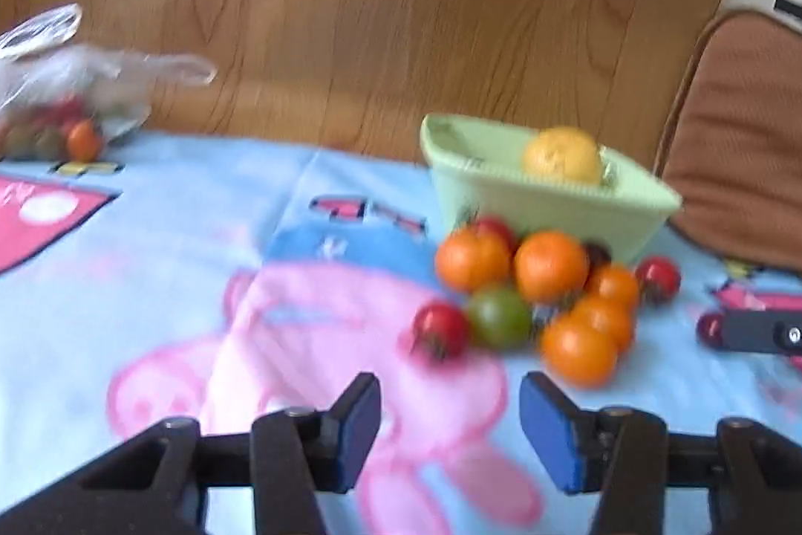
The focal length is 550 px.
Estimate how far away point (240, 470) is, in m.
0.09
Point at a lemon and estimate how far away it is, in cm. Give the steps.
Location: (558, 153)
Opposite edges: (524, 150), (601, 158)
Span in pixels = √((601 - 524)² + (158 - 150)²) = 77 px
Physical span ≈ 6.1 cm
Distance from the camera = focal length × physical span / span in pixels = 550 × 6.1 / 77 = 43.6 cm
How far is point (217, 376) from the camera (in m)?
0.19
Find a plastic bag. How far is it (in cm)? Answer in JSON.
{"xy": [18, 99], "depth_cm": 30.7}
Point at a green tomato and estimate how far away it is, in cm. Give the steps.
Location: (500, 317)
Opposite edges: (489, 287), (513, 348)
Span in pixels = √((513 - 489)² + (348 - 287)²) = 66 px
Physical span ≈ 2.9 cm
Distance from the camera = focal length × physical span / span in pixels = 550 × 2.9 / 66 = 24.2 cm
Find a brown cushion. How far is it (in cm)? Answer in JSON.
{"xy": [785, 146], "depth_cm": 52.4}
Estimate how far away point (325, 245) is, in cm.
30.5
